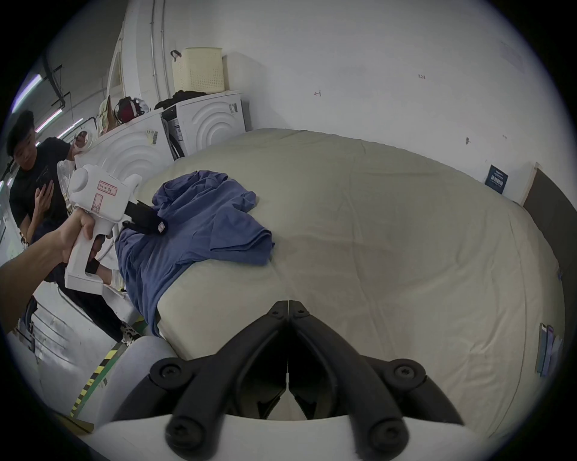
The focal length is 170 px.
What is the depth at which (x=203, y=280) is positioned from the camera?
9.51 inches

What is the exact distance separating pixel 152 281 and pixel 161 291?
37mm

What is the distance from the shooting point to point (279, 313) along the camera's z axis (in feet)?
0.30

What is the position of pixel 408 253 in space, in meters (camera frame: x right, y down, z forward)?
(0.208, 0.039, 0.248)

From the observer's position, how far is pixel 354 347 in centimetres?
16.2

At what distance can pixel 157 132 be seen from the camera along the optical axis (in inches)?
26.44

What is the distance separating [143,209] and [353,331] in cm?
42.5

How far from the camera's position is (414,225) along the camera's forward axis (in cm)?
29.4

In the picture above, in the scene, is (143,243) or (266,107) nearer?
(143,243)

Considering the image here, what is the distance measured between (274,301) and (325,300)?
6.8 centimetres

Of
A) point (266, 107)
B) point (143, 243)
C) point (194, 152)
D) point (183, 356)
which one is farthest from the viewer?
point (266, 107)

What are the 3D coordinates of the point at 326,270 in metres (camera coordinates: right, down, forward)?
(0.056, 0.059, 0.244)

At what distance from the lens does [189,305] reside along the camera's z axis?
0.21m

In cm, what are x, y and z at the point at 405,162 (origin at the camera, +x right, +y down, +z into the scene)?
(47.4, -27.5, 54.8)

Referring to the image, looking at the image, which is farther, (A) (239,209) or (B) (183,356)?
(A) (239,209)

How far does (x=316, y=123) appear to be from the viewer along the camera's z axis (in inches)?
40.37

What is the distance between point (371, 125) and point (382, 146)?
24.0 centimetres

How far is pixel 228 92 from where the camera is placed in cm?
92.9

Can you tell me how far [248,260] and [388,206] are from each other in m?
0.32

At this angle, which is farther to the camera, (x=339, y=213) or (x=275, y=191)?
(x=275, y=191)

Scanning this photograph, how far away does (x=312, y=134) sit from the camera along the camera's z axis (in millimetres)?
896

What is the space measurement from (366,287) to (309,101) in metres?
1.20

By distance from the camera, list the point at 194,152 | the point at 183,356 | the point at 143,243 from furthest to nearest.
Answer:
the point at 194,152 > the point at 143,243 > the point at 183,356
